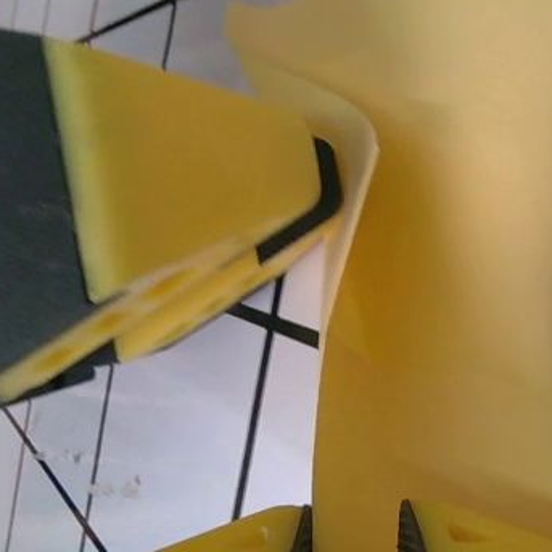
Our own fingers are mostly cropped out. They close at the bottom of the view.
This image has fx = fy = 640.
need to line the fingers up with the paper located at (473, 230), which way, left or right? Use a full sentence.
To line up with the paper located at (473, 230), the gripper must shift right.
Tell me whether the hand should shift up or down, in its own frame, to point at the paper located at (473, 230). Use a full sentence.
To aim directly at the paper located at (473, 230), the end effector must shift, in its own frame, up.
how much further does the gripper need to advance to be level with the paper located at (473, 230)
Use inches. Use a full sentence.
The fingertips would come level with the paper located at (473, 230) after a forward move of 1.4 in.
